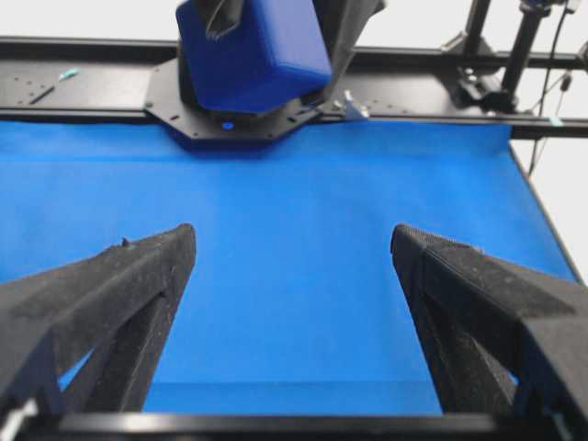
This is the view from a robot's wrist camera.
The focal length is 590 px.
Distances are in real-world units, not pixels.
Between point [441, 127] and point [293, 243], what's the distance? about 236 mm
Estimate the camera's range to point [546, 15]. about 669 mm
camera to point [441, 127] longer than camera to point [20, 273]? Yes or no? yes
